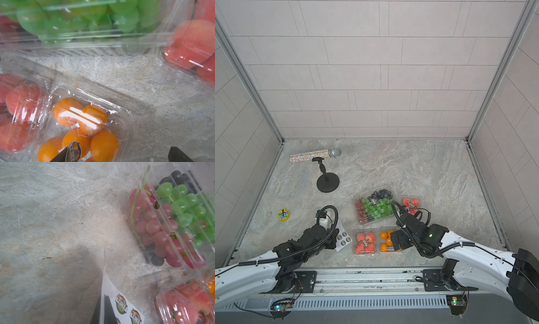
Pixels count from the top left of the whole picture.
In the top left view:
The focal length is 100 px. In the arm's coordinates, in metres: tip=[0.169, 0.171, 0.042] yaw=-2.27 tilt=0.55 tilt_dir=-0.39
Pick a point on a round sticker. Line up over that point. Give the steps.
Round sticker: at (73, 154)
Going straight down, the gripper lands at: (125, 138)
Offset right in the image ≈ -0.039 m
Offset up in the image ≈ 0.001 m
Image right, in the arm's axes = (cos(yaw), sin(yaw)) = (cos(-2.27), sin(-2.27)) = (-0.644, -0.765)
Image up, in the arm's axes = (-sin(yaw), cos(yaw)) = (0.765, -0.644)
Move = offset right × image right + offset up × image up = -0.039 × (-0.644, -0.765) + 0.001 × (0.765, -0.644) = (0.026, 0.029) m
New position = tip + move = (0.169, 0.171) + (0.026, 0.029) = (0.195, 0.200) m
Distance to move = √(0.026² + 0.029²) = 0.039 m
Lined up before the move (within 0.02 m)? 0.039 ≥ 0.02, so no
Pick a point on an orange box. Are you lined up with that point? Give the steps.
Orange box: at (81, 122)
Going straight down, the gripper lands at: (125, 138)
Offset right in the image ≈ -0.050 m
Offset up in the image ≈ 0.021 m
Image right, in the arm's axes = (cos(yaw), sin(yaw)) = (cos(-2.27), sin(-2.27)) = (-0.644, -0.765)
Image up, in the arm's axes = (-sin(yaw), cos(yaw)) = (0.765, -0.644)
Move = offset right × image right + offset up × image up = -0.050 × (-0.644, -0.765) + 0.021 × (0.765, -0.644) = (0.048, 0.025) m
New position = tip + move = (0.169, 0.171) + (0.048, 0.025) = (0.217, 0.196) m
Distance to move = √(0.048² + 0.025²) = 0.054 m
Lined up (within 0.02 m)? 0.054 ≥ 0.02, so no
